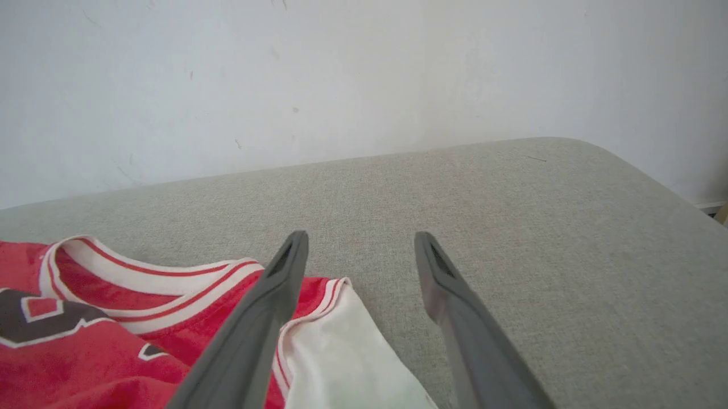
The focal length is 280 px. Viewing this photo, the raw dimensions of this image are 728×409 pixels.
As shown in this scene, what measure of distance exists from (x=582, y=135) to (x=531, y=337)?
1.669 ft

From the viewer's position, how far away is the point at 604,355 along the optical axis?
0.151 metres

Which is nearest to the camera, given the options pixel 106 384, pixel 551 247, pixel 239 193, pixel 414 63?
pixel 106 384

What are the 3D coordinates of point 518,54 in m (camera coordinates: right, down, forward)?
(0.245, -0.234, 0.432)

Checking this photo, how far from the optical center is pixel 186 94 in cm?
47.1

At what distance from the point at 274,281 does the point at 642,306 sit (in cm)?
22.8

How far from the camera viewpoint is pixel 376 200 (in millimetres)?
292

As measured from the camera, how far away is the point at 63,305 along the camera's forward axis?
0.174m

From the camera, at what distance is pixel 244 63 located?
0.442m

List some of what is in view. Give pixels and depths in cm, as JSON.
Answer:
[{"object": "garment", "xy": [86, 351], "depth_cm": 15.5}, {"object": "wall", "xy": [284, 74], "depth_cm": 45.3}]

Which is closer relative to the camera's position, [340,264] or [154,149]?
[340,264]

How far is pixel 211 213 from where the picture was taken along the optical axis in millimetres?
307

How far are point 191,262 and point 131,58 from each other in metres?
0.409

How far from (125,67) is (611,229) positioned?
679mm

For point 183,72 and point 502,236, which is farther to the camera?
point 183,72

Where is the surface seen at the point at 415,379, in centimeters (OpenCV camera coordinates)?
(2.7, 8.9, 14.1)

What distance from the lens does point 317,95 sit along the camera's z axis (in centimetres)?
47.3

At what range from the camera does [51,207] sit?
1.336ft
